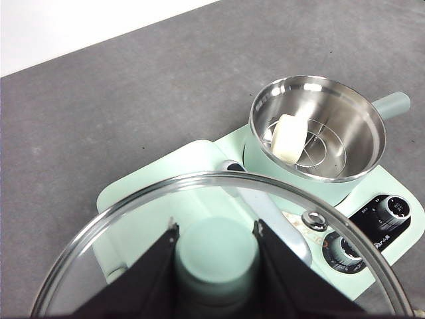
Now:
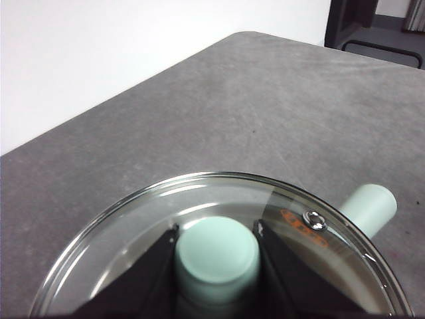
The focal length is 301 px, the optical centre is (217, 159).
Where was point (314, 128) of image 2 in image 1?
[377, 61]
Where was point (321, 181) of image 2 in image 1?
[368, 98]
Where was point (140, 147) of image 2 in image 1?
[244, 43]
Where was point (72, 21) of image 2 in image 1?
out of view
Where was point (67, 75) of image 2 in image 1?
out of view
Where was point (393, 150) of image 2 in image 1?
out of view
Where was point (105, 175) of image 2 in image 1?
[220, 57]
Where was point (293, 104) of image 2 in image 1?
[367, 39]
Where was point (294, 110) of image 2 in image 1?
[366, 44]
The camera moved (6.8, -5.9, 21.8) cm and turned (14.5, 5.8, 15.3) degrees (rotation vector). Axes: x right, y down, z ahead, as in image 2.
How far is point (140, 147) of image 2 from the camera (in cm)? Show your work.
In image 1: (244, 43)
Lens distortion: small
With the camera's turn undone = (244, 43) rotated by (-14.5, -5.8, -15.3) degrees = (193, 125)
Shift in x = 193 − 140 = 53 px
Pixels from centre = 193 − 217 = -24 px
Depth = (focal length × move right − pixels from centre × move ahead) ÷ shift = (301 × 6.8 − (-24) × 21.8) ÷ 53 = (2046.8 − (-523.2)) ÷ 53 = 2570 ÷ 53 = 48.5 cm
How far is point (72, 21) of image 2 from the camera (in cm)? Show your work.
In image 1: out of view, so can't triangulate
Depth by eye ≈ 49.1 cm
